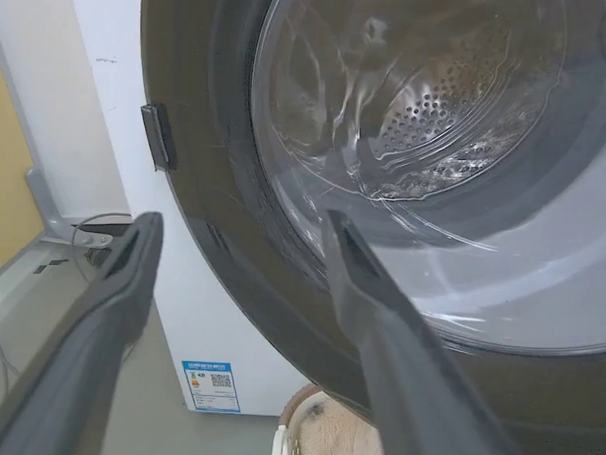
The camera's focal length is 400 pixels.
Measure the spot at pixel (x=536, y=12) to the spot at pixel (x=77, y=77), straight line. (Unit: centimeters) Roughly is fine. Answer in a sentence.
Going straight from the spot at pixel (x=536, y=12) to the spot at pixel (x=77, y=77) covers 89 centimeters.
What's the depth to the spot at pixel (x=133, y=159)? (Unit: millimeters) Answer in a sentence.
In camera coordinates, the spot at pixel (x=133, y=159) has a depth of 379 millimeters.
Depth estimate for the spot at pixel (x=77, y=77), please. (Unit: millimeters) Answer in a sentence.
Measured from the camera, the spot at pixel (x=77, y=77) is 847 millimeters away.
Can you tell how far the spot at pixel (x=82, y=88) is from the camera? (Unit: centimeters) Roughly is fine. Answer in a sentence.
The range from the camera to the spot at pixel (x=82, y=88) is 86 centimeters.
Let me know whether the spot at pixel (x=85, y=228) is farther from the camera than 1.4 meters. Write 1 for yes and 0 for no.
0
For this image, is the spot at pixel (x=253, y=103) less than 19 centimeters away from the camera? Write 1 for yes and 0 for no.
0
